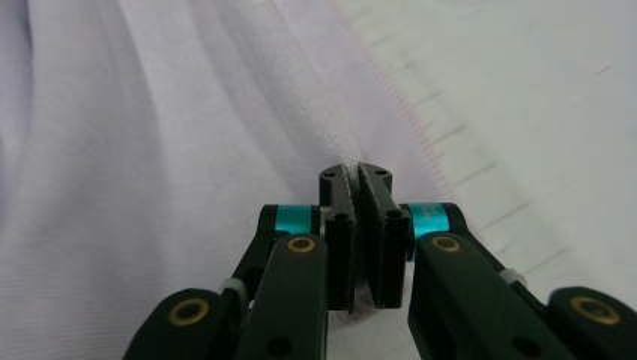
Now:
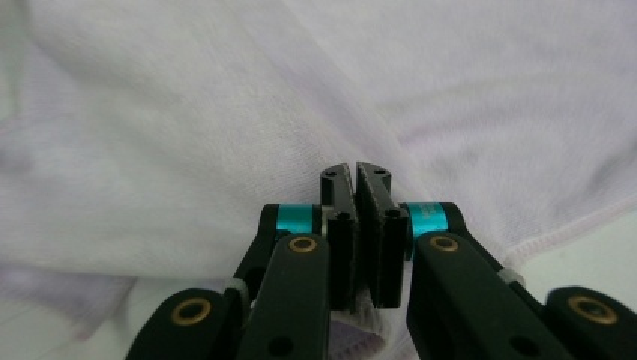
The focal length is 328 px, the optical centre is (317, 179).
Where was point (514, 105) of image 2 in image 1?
[620, 68]
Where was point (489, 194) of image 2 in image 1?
[584, 167]
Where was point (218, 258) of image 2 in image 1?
hidden
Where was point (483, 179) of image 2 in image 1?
[577, 150]
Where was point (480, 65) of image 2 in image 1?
[578, 21]
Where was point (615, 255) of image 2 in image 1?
out of view
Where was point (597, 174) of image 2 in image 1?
out of view
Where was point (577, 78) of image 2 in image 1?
out of view
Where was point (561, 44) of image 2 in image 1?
out of view
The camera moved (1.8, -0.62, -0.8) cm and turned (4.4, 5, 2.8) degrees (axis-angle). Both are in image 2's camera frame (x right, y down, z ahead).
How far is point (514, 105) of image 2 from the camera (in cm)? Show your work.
In image 1: (620, 68)
Lens distortion: small
Without the rotation = (620, 68) rotated by (-4.4, -5, -2.8) degrees = (560, 90)
Parallax in x = 560 − 514 = 46 px
Pixels from centre = 560 − 317 = 243 px
Depth = (focal length × move right − pixels from centre × move ahead) / parallax = (328 × 1.8 − 243 × (-0.8)) / 46 = (590.4 − (-194.4)) / 46 = 784.8 / 46 = 17.1 cm
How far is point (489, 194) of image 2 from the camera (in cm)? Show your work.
In image 1: (584, 167)
Lens distortion: small
Without the rotation = (584, 167) rotated by (-4.4, -5, -2.8) degrees = (539, 181)
Parallax in x = 539 − 489 = 50 px
Pixels from centre = 539 − 317 = 222 px
Depth = (focal length × move right − pixels from centre × move ahead) / parallax = (328 × 1.8 − 222 × (-0.8)) / 50 = (590.4 − (-177.6)) / 50 = 768 / 50 = 15.4 cm
